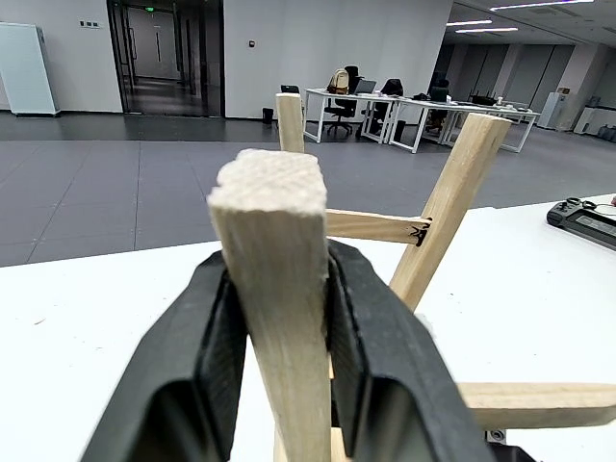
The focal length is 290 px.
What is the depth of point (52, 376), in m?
0.251
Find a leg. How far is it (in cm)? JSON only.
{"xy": [269, 206], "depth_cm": 6.3}
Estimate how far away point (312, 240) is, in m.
0.066
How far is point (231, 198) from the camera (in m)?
0.065
